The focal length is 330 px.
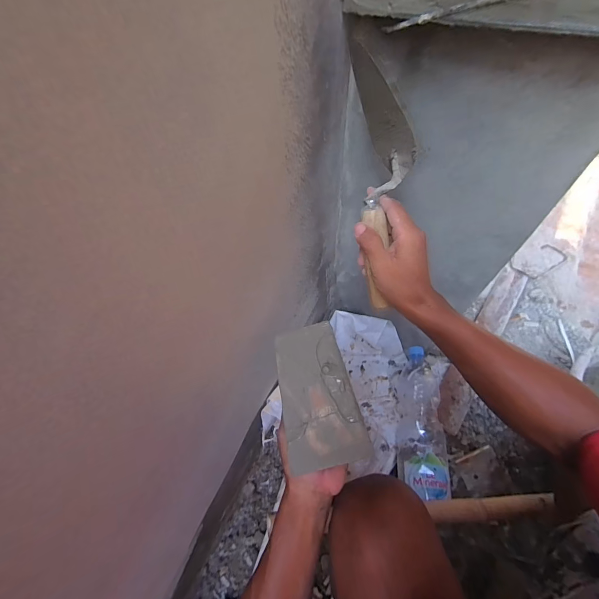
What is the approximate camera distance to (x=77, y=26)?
12.2cm

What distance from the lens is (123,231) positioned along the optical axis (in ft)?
0.57

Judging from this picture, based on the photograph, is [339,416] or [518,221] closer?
[339,416]

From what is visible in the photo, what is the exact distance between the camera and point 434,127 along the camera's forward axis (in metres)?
0.38

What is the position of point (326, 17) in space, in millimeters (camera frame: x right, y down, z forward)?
(23, -244, 284)

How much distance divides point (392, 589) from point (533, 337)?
2.542 ft

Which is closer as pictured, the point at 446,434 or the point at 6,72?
the point at 6,72

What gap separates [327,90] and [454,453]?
26.66 inches

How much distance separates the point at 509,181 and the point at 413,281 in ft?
0.57

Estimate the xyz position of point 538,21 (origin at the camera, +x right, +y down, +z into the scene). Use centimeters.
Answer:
(18.1, -21.1, 24.9)

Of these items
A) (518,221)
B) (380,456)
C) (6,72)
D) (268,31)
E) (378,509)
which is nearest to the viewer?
(6,72)

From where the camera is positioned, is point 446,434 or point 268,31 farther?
point 446,434

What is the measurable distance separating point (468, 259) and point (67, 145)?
0.50 metres

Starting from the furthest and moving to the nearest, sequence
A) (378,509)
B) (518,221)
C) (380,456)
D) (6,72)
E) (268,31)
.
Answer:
(380,456)
(518,221)
(378,509)
(268,31)
(6,72)

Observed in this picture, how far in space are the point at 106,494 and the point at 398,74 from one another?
47.4 centimetres

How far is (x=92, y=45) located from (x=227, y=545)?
729 millimetres

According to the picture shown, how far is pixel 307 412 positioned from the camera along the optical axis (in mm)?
357

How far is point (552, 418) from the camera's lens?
1.088 ft

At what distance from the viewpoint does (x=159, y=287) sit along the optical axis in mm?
218

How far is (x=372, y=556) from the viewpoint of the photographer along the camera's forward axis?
0.989 feet

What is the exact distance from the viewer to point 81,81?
13.0cm

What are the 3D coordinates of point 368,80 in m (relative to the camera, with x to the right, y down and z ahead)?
(0.067, -0.213, 0.318)

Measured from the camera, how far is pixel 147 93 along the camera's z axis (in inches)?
6.24
